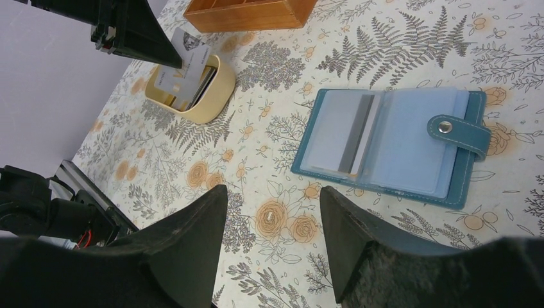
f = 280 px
(1) State whether the card holder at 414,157 appears left or right of the gripper. Tell me briefly.
Solution: right
(2) The card holder: still ahead of the fingertips after they advance 4 cm in the direction they face?
Solution: yes
(3) how much do we shift the wrist sideways to center the fingers on the white credit card at 178,80
[centimetres] Tell me briefly.
Solution: My estimate is 12.9 cm to the left.
(4) What distance along the pointing axis separates the jaws from the white credit card at 178,80 in centimetres? Tell me briefly.
Solution: 23.5 cm more.
